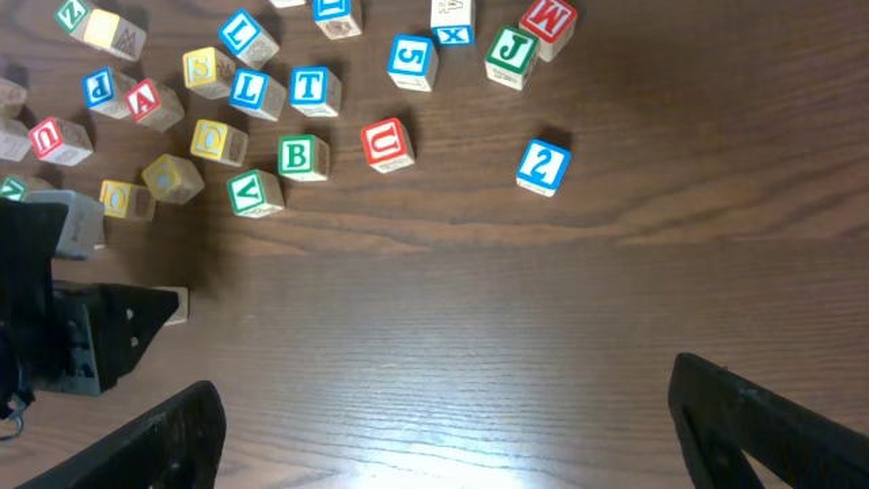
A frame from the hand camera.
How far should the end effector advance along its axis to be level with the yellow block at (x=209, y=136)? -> 11 inches
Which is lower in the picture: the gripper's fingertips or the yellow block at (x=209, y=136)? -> the gripper's fingertips
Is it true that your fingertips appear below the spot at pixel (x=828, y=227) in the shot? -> yes
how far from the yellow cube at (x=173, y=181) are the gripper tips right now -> 14 inches
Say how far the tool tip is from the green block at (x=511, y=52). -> 11 inches
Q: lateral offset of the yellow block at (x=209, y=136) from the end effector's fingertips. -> 7 inches left
